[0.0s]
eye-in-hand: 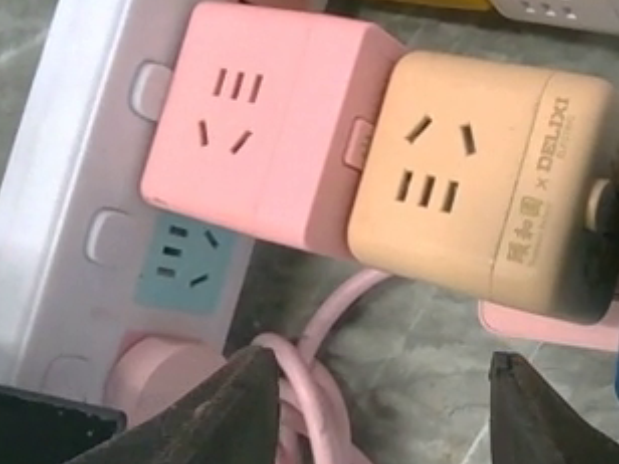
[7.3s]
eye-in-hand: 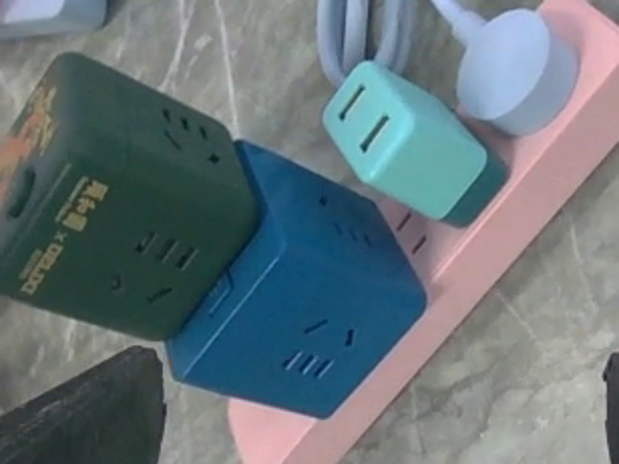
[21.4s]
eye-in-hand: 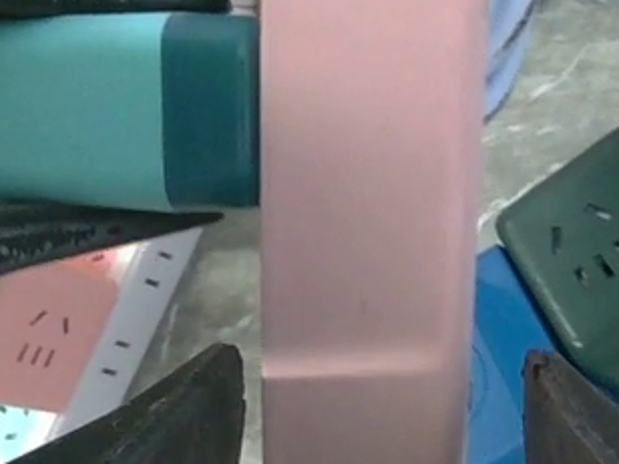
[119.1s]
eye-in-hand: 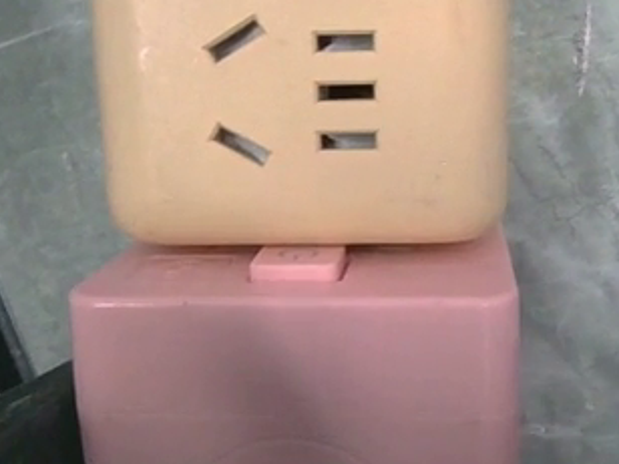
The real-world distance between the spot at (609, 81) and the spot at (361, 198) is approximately 7 centimeters.
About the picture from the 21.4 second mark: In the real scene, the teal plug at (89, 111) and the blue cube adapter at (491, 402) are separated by 15 centimeters, point to point.
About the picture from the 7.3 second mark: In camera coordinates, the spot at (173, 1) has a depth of 40 centimeters.
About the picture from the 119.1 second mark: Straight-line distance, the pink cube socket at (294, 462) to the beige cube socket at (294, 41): 5 centimeters.
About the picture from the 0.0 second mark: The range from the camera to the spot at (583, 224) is 20 centimeters.
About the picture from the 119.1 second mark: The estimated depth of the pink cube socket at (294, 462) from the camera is 11 centimeters.
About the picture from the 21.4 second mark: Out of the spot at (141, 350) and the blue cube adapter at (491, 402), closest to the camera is the blue cube adapter at (491, 402).
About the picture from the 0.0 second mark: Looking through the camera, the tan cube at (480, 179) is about 20 centimeters away.
